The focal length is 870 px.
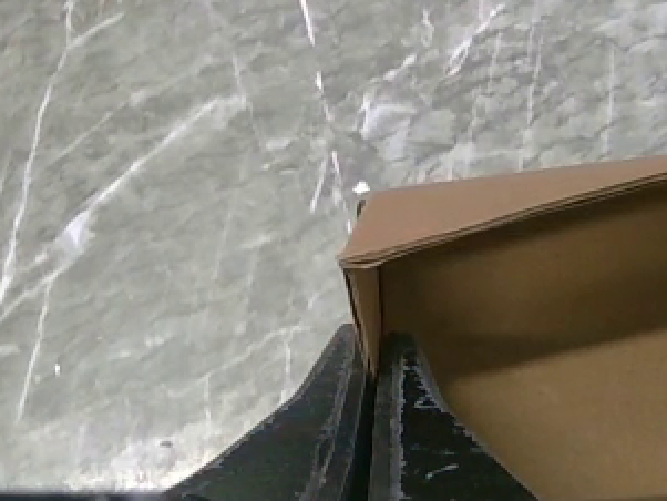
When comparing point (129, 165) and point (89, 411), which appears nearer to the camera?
point (89, 411)

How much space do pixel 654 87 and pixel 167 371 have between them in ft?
0.785

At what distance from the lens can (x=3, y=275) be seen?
0.376 m

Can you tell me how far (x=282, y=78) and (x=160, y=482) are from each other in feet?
0.590

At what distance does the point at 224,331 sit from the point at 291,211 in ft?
0.188

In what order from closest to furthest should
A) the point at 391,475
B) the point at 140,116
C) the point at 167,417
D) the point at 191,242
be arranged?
the point at 391,475
the point at 167,417
the point at 191,242
the point at 140,116

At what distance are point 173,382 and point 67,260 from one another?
0.237 ft

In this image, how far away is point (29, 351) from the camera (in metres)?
0.363

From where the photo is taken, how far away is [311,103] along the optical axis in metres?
0.388

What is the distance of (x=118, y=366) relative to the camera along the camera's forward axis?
35.6 centimetres

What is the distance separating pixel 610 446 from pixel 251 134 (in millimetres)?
253

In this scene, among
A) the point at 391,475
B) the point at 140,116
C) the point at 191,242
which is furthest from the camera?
the point at 140,116

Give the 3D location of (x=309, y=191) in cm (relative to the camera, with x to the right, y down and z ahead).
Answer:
(-1.0, -2.5, 37.3)

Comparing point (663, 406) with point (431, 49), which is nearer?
point (663, 406)

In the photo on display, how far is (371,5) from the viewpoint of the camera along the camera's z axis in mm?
402

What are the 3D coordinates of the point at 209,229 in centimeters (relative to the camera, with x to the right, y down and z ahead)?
(-5.1, -0.9, 37.2)

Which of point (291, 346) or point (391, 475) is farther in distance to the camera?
point (291, 346)

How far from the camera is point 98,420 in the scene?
0.349m

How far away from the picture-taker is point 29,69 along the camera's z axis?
0.412 metres

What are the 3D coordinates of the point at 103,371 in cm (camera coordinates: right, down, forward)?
(-9.1, 4.8, 35.6)

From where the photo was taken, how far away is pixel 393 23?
397mm

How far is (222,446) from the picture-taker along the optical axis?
0.339m
